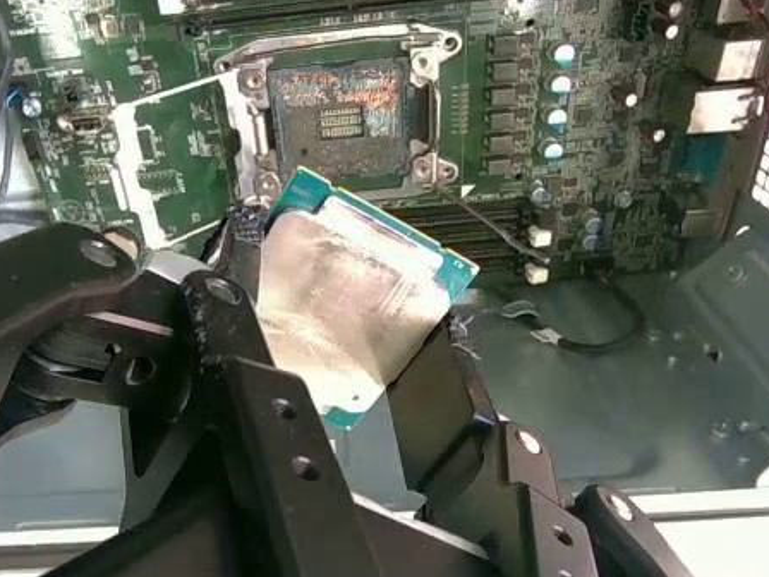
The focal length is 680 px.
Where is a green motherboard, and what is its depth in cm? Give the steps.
Location: (505, 76)
Endpoints: (24, 104), (750, 104)
Span in the image = 750 − 24 = 726 px
True span ≈ 29.7 cm
Depth = focal length × true span ÷ span in the image = 680 × 29.7 ÷ 726 = 27.8 cm
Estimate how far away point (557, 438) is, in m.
0.261
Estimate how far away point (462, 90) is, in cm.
28.9
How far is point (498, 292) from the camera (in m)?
0.342
